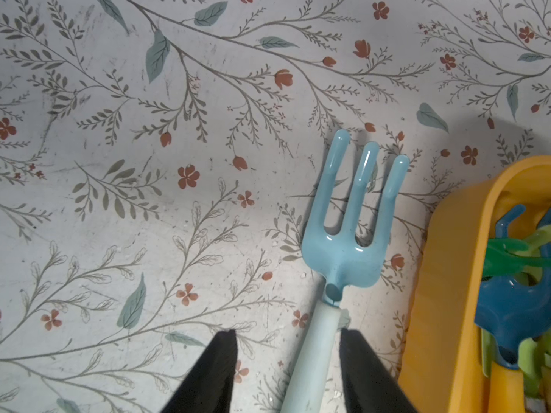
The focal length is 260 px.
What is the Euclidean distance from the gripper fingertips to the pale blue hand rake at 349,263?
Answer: 10.4 centimetres
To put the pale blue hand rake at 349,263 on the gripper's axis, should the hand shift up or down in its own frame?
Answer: down
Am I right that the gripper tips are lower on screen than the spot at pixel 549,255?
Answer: yes
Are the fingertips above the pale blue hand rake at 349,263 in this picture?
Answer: no
